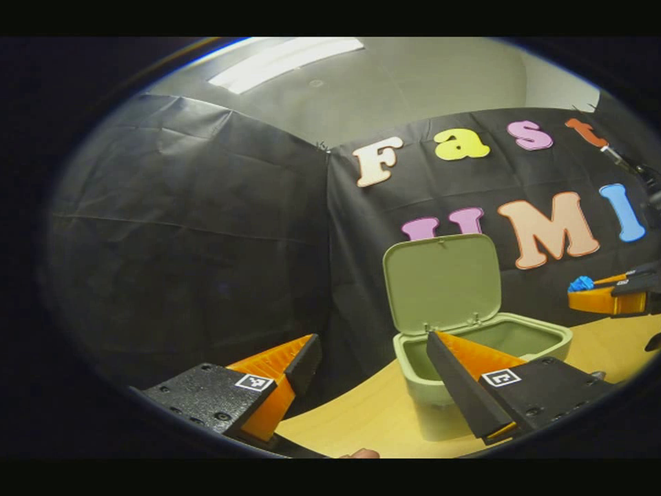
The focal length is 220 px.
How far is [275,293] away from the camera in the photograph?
69.3 centimetres

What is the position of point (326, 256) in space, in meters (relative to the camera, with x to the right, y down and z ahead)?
(-0.018, 0.043, 0.956)

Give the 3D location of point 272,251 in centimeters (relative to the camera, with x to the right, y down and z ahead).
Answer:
(-20.2, 1.4, 72.8)

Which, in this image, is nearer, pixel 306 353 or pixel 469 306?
pixel 306 353

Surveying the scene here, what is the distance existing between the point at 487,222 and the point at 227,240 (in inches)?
33.56

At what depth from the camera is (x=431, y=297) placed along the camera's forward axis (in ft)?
1.010

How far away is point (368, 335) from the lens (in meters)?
0.897

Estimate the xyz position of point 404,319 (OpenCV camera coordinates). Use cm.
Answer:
(11.5, 13.1, 31.4)

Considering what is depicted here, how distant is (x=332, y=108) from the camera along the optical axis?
125.3 cm

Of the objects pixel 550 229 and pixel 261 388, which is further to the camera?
pixel 550 229

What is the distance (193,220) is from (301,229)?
0.447 meters

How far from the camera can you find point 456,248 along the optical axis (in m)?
0.302

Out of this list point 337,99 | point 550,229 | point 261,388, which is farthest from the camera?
point 337,99

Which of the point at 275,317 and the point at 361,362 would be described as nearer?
the point at 275,317

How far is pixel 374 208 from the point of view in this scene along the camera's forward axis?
0.931 metres

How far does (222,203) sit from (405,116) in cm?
109.8

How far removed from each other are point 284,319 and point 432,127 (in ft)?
3.765

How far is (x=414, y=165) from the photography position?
83.7 cm

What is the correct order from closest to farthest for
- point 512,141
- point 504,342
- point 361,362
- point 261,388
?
point 261,388 < point 504,342 < point 512,141 < point 361,362

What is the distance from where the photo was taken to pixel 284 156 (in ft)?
2.965

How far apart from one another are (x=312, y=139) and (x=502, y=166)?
3.766 feet

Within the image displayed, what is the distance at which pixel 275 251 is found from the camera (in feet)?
2.435

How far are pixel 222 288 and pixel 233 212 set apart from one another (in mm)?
267
